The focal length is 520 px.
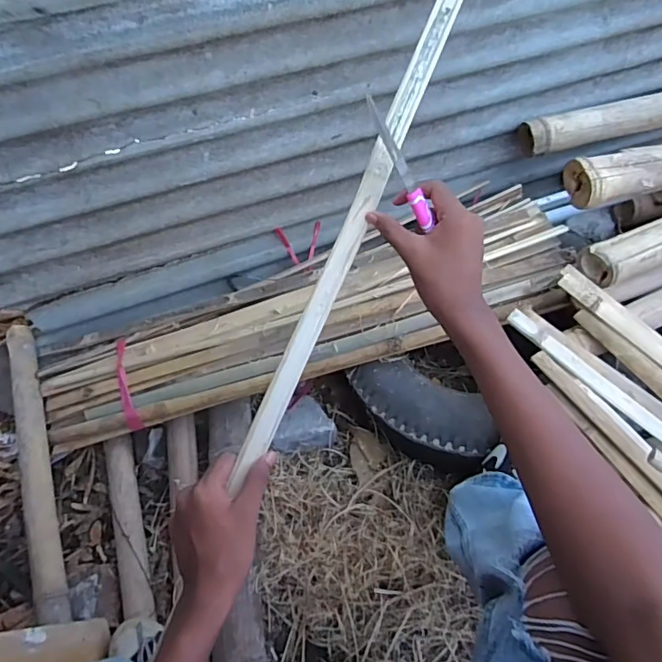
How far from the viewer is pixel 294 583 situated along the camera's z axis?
2.847ft

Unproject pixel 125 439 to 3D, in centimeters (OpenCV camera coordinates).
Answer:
(-39.1, 20.6, 100.4)

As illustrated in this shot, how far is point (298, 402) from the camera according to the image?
1.026 meters

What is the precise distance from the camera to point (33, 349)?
1009 mm

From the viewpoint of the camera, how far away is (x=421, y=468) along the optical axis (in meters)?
0.937

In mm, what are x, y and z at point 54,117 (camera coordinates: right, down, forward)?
(-414, -321, 776)

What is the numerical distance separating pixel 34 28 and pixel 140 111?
0.548ft

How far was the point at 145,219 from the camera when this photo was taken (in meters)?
0.941

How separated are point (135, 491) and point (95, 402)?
0.176m

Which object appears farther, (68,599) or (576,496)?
(68,599)

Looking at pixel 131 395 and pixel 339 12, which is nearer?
pixel 339 12

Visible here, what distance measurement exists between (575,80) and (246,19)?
0.660 meters

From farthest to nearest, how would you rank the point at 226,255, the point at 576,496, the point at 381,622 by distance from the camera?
the point at 226,255 > the point at 381,622 > the point at 576,496

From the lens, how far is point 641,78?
1.058 m

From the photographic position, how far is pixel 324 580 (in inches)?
33.95

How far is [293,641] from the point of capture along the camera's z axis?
2.772ft

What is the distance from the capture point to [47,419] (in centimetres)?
94.9

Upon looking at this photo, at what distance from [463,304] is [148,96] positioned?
639 mm

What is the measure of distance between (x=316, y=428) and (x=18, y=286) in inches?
23.94

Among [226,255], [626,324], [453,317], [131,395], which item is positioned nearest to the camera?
[453,317]

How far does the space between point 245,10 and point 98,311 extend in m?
0.617

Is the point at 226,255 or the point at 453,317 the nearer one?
the point at 453,317

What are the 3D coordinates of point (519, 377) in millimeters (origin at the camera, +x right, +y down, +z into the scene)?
(154, 37, 421)
